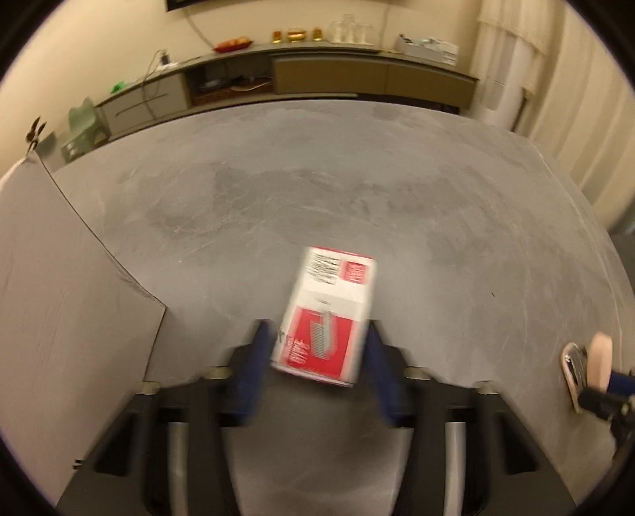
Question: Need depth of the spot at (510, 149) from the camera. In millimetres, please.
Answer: 274 mm.

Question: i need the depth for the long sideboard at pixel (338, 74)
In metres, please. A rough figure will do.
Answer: 0.98 m.

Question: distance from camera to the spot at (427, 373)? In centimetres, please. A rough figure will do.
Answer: 8 cm.

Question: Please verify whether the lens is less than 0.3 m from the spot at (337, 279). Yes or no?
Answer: Yes.

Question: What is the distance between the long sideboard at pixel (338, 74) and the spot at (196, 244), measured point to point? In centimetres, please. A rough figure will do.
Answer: 125 cm.

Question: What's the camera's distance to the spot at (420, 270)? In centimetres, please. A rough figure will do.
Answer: 15 cm.

